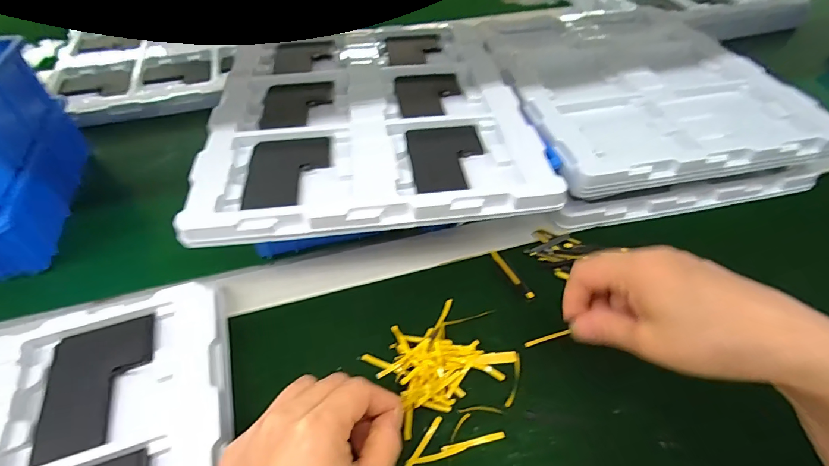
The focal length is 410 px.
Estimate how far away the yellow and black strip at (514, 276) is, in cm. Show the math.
Edge pixels: (491, 252), (533, 299)
True size ~ 5.3 cm
Apparent size = sqrt((533 - 491)**2 + (299 - 252)**2) = 63 px
Distance = focal length * true size / apparent size = 410 * 5.3 / 63 = 34.5 cm
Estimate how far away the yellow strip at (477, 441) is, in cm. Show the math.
Edge pixels: (441, 450), (504, 433)
True size ~ 4.2 cm
Apparent size = sqrt((504 - 441)**2 + (450 - 433)**2) = 65 px
Distance = focal length * true size / apparent size = 410 * 4.2 / 65 = 26.5 cm
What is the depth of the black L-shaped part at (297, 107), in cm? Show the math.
Edge pixels: (263, 108), (332, 102)
True size ~ 6.7 cm
Apparent size = sqrt((332 - 263)**2 + (108 - 102)**2) = 69 px
Distance = focal length * true size / apparent size = 410 * 6.7 / 69 = 39.8 cm
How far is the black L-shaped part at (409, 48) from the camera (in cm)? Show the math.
Edge pixels: (386, 51), (440, 48)
True size ~ 6.3 cm
Apparent size = sqrt((440 - 386)**2 + (51 - 48)**2) = 54 px
Distance = focal length * true size / apparent size = 410 * 6.3 / 54 = 47.8 cm
